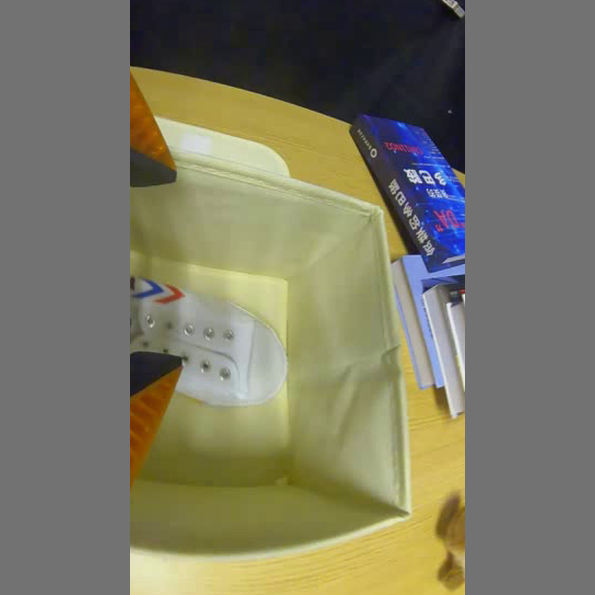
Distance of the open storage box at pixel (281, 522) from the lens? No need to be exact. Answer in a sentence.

The open storage box at pixel (281, 522) lies at roughly 18cm from the camera.

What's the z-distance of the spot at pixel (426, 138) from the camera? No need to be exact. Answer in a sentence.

Relative to the camera, the spot at pixel (426, 138) sits at a depth of 53cm.

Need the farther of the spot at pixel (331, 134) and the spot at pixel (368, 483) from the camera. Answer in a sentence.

Of the spot at pixel (331, 134) and the spot at pixel (368, 483), the one with the larger depth is the spot at pixel (331, 134).

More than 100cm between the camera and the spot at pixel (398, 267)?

no

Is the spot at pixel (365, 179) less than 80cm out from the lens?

yes

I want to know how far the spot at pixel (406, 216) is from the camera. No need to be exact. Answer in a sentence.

The spot at pixel (406, 216) sits 44cm from the camera.

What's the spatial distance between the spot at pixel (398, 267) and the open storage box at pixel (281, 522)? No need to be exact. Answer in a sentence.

Measured point to point, the spot at pixel (398, 267) and the open storage box at pixel (281, 522) are 33cm apart.

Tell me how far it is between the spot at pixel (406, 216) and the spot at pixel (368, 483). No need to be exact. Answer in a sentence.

Measured in 3D, the distance from the spot at pixel (406, 216) to the spot at pixel (368, 483) is 35cm.

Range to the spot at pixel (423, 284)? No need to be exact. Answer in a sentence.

Measured from the camera, the spot at pixel (423, 284) is 41cm away.

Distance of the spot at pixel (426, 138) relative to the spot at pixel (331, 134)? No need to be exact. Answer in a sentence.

A straight line from the spot at pixel (331, 134) to the spot at pixel (426, 138) would be 19cm long.

